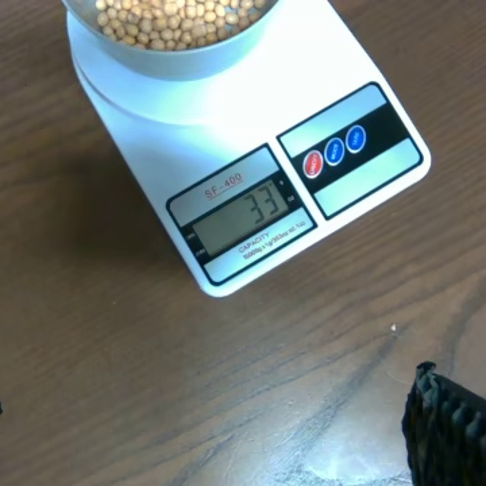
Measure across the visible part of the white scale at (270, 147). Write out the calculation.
True size ~ 15.0 cm
Opposite edges: (130, 166), (352, 35)
Size in the image = sqrt((352 - 130)**2 + (166 - 35)**2) = 258 px
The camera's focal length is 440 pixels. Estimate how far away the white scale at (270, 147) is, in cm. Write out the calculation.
Distance from the camera = focal length * true size / size in the image = 440 * 15.0 / 258 = 25.6 cm
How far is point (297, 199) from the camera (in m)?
0.24
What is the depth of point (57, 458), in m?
0.24
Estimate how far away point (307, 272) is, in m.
0.26
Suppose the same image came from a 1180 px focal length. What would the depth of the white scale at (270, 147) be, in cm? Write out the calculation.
Distance from the camera = focal length * true size / size in the image = 1180 * 15.0 / 258 = 68.6 cm
